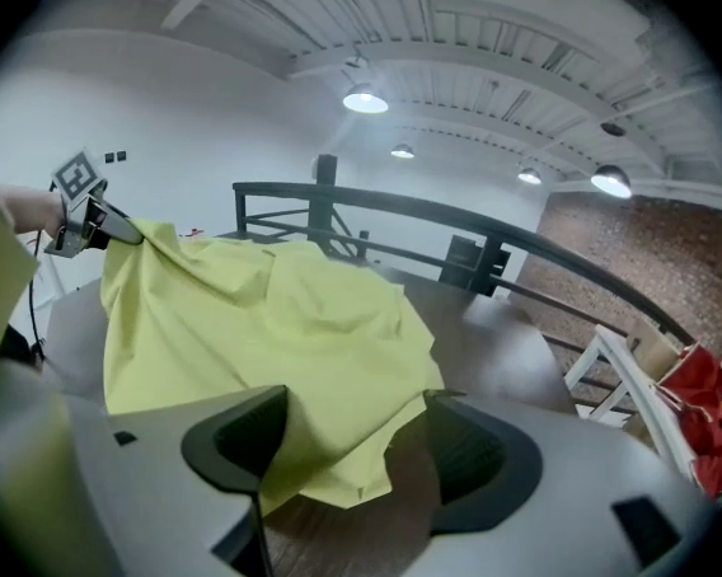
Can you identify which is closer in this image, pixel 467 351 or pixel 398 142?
pixel 467 351

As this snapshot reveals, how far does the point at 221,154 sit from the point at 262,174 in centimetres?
72.3

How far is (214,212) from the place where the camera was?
196.3cm

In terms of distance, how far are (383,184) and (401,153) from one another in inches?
59.15

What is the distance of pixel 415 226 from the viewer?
18.279 feet

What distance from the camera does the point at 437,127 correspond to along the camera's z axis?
3.96 m

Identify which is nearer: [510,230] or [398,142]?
[510,230]

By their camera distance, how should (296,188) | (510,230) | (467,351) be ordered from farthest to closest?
(296,188), (510,230), (467,351)

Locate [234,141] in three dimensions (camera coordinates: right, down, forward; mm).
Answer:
(-1607, -1924, 1852)

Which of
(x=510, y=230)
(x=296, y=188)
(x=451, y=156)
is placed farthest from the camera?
(x=451, y=156)

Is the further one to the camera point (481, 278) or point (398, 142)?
point (398, 142)

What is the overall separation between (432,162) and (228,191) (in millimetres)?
5054

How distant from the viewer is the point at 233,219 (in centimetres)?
225.1

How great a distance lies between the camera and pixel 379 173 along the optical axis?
205.19 inches

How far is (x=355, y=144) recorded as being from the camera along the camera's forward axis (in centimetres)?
455.8

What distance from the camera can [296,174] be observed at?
10.237 ft

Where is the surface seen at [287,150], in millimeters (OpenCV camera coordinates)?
(-1200, -2329, 2714)

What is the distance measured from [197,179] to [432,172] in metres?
5.38

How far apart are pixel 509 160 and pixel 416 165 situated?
2592mm

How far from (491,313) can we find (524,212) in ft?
20.79

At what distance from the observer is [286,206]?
123.51 inches

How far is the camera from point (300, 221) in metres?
3.57

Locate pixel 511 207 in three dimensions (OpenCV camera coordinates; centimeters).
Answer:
(427.5, -231.1, 447.8)
